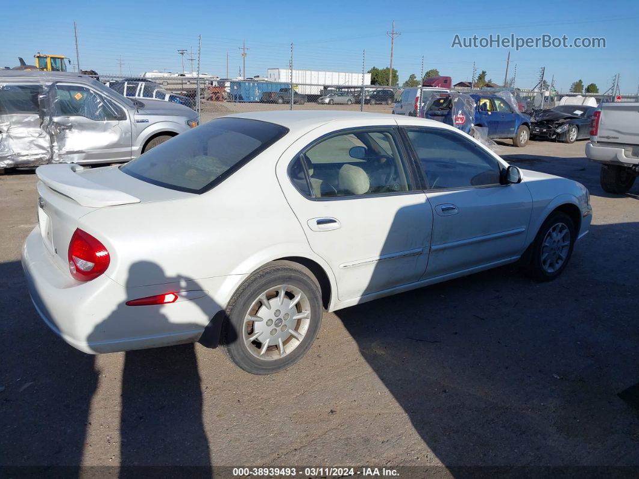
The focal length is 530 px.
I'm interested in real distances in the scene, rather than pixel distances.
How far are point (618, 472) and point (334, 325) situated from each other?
2.06 m

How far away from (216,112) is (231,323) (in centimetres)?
1869

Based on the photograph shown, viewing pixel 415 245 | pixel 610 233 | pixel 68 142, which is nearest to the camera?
pixel 415 245

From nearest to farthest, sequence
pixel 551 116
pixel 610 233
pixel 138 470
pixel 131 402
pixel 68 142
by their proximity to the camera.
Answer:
1. pixel 138 470
2. pixel 131 402
3. pixel 610 233
4. pixel 68 142
5. pixel 551 116

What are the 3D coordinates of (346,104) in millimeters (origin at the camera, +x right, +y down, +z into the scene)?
(1712, -8615, 33531)

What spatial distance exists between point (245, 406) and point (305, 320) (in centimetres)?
66

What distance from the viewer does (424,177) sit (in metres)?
3.95

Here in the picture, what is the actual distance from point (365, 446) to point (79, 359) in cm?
196

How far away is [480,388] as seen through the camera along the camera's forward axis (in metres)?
3.24

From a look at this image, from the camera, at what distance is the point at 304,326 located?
11.1ft

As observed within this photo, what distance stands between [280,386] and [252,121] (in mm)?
1852

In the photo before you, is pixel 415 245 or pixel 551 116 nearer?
pixel 415 245

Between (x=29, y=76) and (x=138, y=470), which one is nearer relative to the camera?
(x=138, y=470)

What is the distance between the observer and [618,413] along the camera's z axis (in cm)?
304

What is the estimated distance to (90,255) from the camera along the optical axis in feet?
8.86

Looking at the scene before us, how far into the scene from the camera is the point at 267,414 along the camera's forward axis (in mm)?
2949

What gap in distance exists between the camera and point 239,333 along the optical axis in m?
3.05

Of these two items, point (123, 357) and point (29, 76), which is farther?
point (29, 76)

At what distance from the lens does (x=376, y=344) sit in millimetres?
3756

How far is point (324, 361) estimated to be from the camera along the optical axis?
354 cm

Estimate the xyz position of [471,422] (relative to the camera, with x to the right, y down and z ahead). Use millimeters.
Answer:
(844, 1017, 2926)

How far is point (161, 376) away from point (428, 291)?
2.46 m

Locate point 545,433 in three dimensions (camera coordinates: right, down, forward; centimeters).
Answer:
(123, 105, 285)
